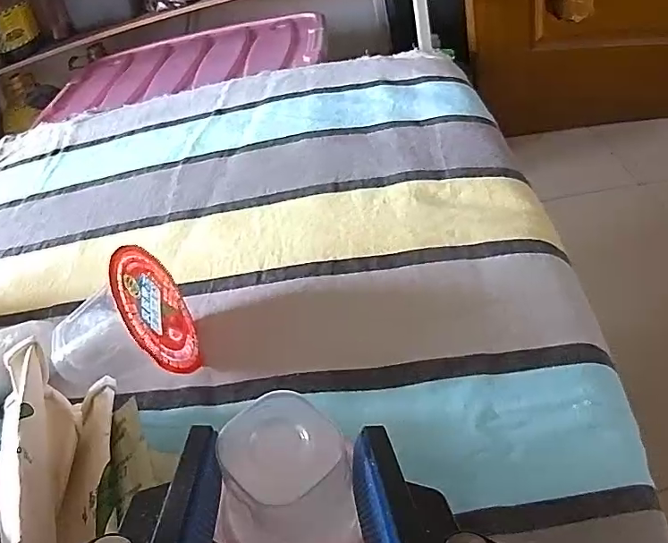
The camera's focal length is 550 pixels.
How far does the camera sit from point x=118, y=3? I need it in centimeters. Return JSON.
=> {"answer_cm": 100.7}
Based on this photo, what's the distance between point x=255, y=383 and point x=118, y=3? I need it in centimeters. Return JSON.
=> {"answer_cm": 111.5}
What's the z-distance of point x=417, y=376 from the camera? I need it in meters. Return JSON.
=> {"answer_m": 0.166}
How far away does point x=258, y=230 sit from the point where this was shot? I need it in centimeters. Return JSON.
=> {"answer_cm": 23.0}
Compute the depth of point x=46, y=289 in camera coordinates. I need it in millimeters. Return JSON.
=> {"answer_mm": 229}
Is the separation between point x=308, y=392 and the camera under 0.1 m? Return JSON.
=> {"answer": false}
